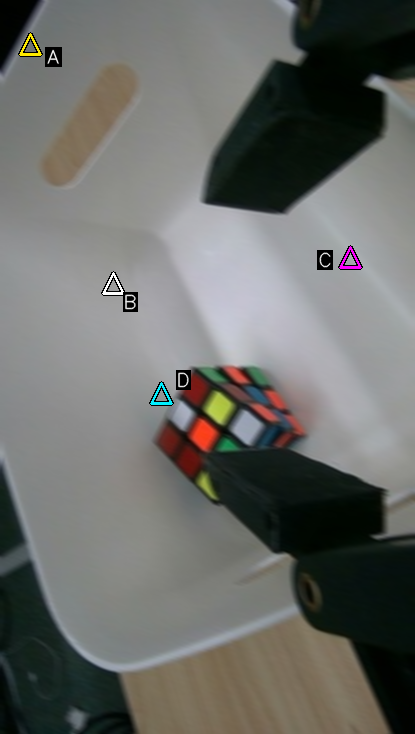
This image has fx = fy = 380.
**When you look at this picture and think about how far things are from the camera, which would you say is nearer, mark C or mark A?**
Mark A.

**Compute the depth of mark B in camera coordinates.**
11.8 in.

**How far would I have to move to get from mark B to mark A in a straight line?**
5.9 in.

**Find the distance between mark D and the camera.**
10.5 in.

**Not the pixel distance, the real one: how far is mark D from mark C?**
6.0 in.

